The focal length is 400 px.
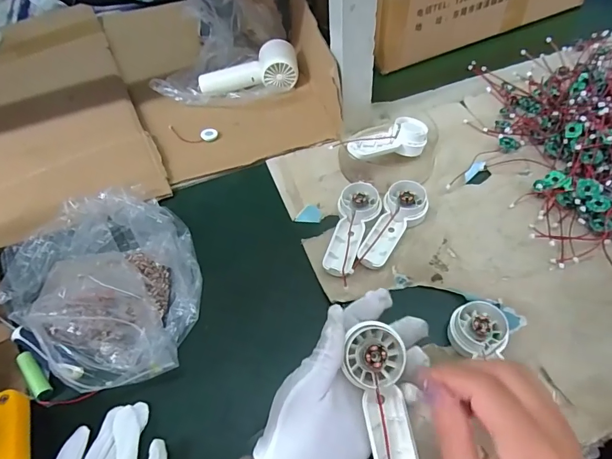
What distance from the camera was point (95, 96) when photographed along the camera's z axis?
2.192ft

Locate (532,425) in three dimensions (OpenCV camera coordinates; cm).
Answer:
(11.8, 10.2, 20.9)

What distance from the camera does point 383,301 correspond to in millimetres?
311

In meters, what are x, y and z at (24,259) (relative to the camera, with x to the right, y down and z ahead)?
(-0.296, 0.032, 0.423)

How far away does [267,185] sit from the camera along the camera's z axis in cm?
49.6

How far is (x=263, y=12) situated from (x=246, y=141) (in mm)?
285

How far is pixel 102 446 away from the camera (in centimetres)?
33.0

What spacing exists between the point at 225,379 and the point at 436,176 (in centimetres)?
32.4

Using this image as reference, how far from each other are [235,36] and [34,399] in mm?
582

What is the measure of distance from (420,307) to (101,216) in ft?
1.139

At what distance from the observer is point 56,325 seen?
14.06 inches

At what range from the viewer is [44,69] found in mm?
718

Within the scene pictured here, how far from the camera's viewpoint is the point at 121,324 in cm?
40.1

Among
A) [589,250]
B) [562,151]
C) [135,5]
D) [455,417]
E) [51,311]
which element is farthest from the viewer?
[135,5]

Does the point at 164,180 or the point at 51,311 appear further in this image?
the point at 164,180

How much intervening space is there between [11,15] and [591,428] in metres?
1.190

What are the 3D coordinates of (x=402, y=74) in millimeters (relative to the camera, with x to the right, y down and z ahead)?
(153, -245, 637)

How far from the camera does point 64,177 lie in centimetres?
52.1

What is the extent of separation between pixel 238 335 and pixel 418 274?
0.189m

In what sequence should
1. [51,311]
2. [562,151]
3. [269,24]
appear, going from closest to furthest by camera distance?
[51,311], [562,151], [269,24]

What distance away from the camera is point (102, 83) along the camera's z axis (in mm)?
666

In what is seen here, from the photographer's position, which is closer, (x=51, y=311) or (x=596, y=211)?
(x=51, y=311)

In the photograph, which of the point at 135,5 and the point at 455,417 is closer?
the point at 455,417
